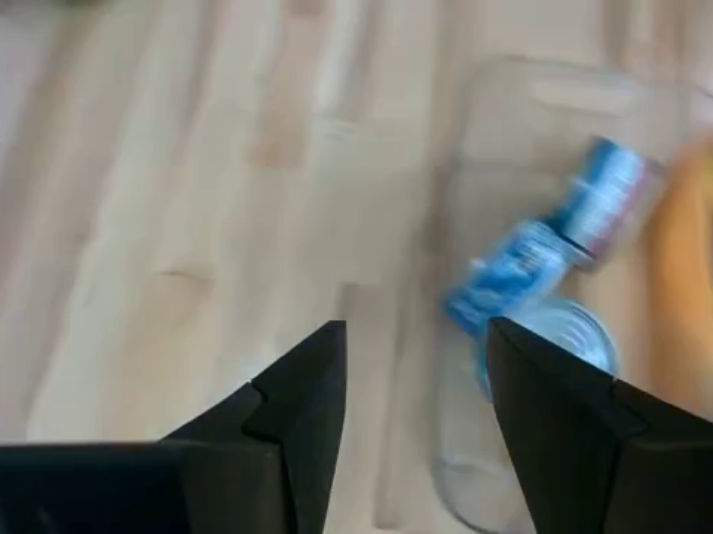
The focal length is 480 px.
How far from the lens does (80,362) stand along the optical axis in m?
0.323

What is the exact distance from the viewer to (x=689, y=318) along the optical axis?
31.0 centimetres

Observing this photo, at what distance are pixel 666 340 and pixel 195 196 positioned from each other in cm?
35.4

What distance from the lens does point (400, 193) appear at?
0.365 meters

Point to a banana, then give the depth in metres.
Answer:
(681, 282), 0.320 metres

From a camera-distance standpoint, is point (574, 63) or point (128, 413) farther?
point (574, 63)

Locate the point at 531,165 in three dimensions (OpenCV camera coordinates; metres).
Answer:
(0.139, -0.081, 0.377)

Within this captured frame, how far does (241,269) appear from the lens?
0.344m

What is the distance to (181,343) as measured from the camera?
12.95 inches

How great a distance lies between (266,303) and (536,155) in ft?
0.788

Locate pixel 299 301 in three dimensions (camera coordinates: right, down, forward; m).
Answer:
(-0.039, 0.024, 0.340)

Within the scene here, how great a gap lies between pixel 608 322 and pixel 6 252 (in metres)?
0.426

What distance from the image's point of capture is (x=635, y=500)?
0.054m

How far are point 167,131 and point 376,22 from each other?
0.194 metres

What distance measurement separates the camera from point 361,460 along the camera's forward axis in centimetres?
31.3

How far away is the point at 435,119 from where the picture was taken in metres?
0.384

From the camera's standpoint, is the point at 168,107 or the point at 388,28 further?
the point at 388,28

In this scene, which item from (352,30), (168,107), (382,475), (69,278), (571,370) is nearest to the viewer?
(571,370)
